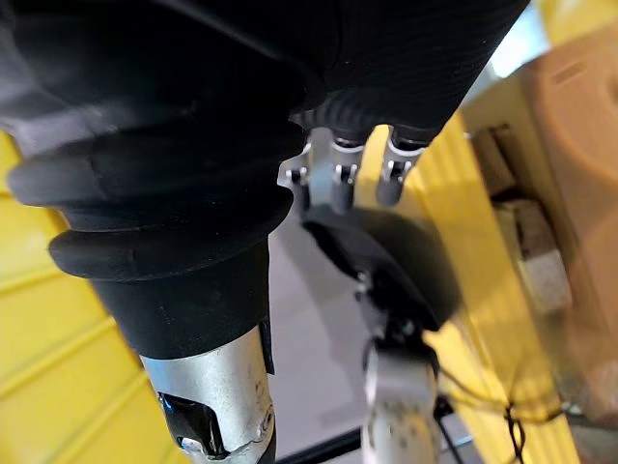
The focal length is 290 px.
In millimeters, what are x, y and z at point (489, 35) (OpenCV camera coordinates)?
(45, -50, 69)

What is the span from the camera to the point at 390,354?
35.1 centimetres

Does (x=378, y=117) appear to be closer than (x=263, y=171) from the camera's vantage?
No

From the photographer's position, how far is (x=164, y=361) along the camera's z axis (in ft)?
0.280

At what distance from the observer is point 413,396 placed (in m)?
0.330

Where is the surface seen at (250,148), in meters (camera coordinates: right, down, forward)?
(-0.011, -0.020, 0.061)

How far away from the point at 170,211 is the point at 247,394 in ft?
0.226

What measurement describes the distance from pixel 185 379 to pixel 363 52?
4.05 inches

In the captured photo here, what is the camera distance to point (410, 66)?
0.077 metres

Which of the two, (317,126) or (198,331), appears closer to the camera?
(198,331)

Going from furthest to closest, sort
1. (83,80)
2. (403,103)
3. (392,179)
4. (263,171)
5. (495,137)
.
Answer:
(495,137) > (392,179) > (403,103) > (263,171) > (83,80)

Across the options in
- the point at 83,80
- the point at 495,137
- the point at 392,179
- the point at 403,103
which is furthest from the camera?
the point at 495,137

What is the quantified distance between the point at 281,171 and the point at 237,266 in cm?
7.9

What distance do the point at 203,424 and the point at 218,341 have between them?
29mm

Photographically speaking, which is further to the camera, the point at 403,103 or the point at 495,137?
the point at 495,137

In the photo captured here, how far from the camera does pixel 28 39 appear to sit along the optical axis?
0.038 meters

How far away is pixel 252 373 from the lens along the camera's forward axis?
0.097 meters

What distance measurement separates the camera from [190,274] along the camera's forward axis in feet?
0.232

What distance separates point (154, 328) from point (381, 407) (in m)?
0.335

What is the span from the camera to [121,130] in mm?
51

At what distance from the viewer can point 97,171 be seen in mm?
52

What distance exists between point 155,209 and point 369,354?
354mm

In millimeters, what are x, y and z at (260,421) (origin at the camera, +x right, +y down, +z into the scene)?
(-14, 63, 103)
